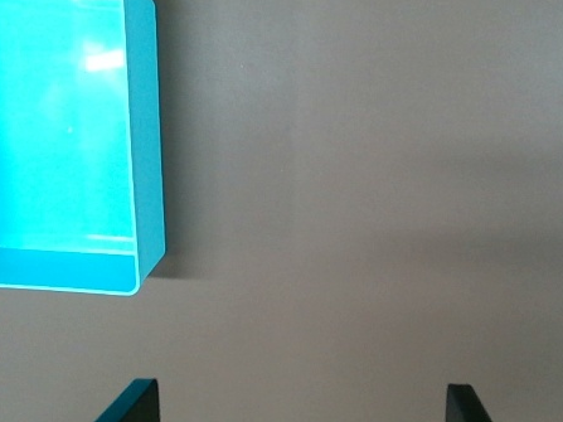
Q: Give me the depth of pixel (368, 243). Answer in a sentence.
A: The distance between the camera and pixel (368, 243) comes out to 23.1 inches.
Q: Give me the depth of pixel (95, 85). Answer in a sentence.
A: The distance between the camera and pixel (95, 85) comes out to 23.3 inches.
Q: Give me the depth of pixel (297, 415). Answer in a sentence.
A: The distance between the camera and pixel (297, 415) comes out to 25.5 inches.
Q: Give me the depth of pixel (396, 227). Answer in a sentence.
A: The distance between the camera and pixel (396, 227) comes out to 22.7 inches.
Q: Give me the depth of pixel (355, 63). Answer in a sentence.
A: The distance between the camera and pixel (355, 63) comes out to 21.4 inches.
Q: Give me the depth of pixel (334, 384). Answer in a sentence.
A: The distance between the camera and pixel (334, 384) comes out to 24.9 inches.
